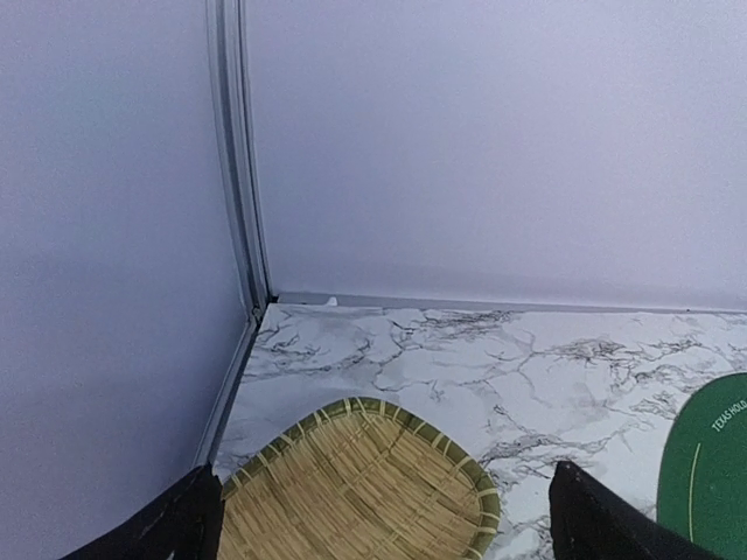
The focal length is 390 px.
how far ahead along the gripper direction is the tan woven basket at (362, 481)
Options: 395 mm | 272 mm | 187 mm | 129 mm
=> 129 mm
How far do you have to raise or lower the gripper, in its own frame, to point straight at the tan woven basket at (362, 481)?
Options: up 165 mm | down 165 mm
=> down 165 mm
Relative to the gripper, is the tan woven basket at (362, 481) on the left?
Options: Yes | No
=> Yes
